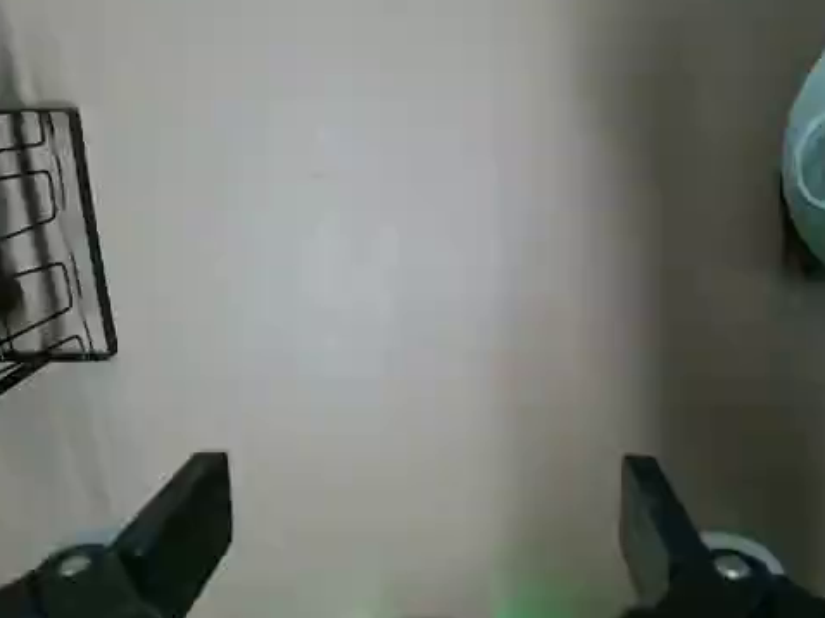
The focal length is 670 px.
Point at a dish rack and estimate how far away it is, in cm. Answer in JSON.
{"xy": [0, 178], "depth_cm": 58.2}
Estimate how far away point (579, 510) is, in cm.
64.6
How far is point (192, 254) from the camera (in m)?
0.59
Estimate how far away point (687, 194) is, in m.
0.57
